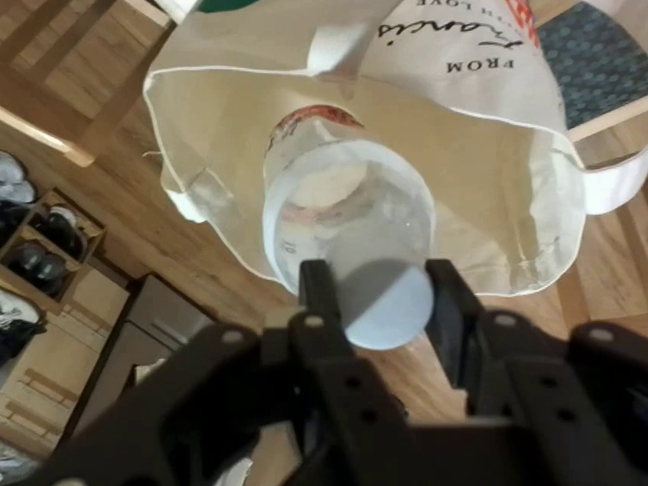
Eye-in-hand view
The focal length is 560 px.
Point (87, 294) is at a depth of 206.1 centimetres.
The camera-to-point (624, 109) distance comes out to 104.8 centimetres.
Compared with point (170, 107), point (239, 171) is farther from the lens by 6.4 centimetres.
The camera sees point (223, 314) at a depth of 235.1 centimetres.
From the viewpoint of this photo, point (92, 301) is 206.0 centimetres away.
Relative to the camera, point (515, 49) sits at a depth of 37.2 centimetres.
